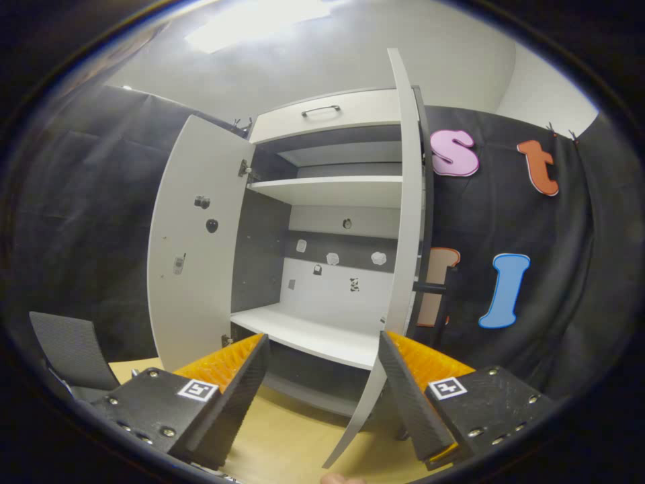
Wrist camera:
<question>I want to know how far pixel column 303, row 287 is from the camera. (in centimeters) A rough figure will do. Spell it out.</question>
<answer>seventy-six centimetres</answer>
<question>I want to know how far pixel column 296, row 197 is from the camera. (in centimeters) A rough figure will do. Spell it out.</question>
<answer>sixty-nine centimetres</answer>
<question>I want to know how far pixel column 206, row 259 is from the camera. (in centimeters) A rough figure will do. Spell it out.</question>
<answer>fifty centimetres</answer>
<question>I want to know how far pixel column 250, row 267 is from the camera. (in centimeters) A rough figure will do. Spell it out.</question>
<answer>sixty-five centimetres</answer>
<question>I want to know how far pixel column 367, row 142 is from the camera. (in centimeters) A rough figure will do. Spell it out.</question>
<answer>fifty-three centimetres</answer>
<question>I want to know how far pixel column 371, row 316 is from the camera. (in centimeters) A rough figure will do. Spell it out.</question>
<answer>sixty-five centimetres</answer>
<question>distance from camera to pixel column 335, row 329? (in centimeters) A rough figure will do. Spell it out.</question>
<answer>sixty-one centimetres</answer>
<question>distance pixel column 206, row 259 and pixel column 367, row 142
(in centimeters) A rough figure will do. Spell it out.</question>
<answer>fifty-six centimetres</answer>
